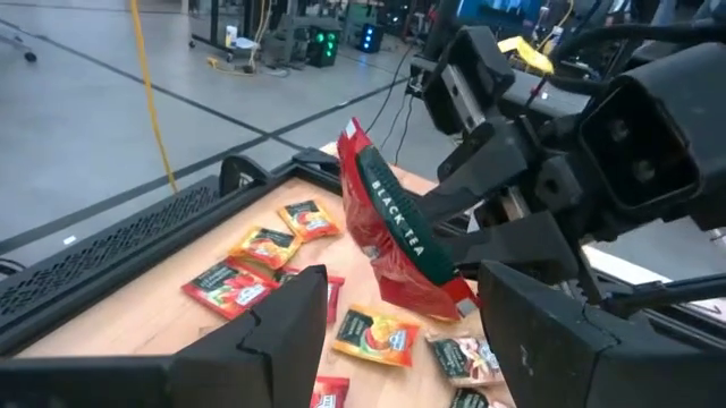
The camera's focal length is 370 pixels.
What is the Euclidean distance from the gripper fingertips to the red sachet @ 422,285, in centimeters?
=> 2 cm
